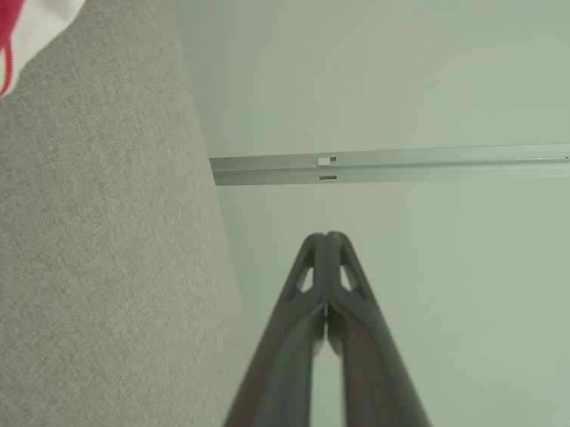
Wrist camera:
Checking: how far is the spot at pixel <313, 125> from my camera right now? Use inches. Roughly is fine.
Approximately 24 in
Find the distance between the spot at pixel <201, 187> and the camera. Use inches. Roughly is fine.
Approximately 15 in
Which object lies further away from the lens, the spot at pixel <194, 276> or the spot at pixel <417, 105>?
The spot at pixel <417, 105>
